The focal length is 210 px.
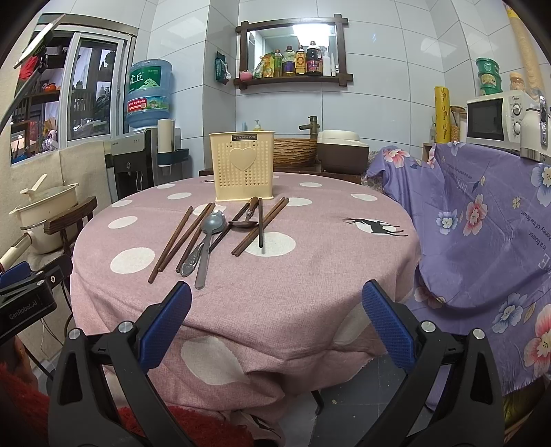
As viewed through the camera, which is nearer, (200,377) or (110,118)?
(200,377)

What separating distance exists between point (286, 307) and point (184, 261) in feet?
0.449

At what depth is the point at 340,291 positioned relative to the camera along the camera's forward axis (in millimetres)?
187

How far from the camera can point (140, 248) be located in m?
0.262

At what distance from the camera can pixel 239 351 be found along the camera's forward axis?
14.6cm

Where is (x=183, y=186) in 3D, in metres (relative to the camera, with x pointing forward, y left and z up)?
(0.656, 0.312, 0.117)

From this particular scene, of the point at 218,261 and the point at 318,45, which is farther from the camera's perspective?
the point at 318,45

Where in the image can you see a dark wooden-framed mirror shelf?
(293, 81)

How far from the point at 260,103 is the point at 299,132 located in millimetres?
337

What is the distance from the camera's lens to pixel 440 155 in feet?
2.795

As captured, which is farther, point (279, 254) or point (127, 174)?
point (127, 174)

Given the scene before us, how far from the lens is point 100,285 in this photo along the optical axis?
0.172 meters

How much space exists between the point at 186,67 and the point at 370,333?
1.371 metres

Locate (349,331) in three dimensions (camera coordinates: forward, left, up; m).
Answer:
(0.189, -0.075, -0.114)

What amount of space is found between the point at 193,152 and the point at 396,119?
1.255m

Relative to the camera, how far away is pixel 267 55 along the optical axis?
1.050 meters

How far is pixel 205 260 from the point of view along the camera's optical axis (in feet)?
0.767

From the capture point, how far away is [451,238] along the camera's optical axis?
2.138 ft
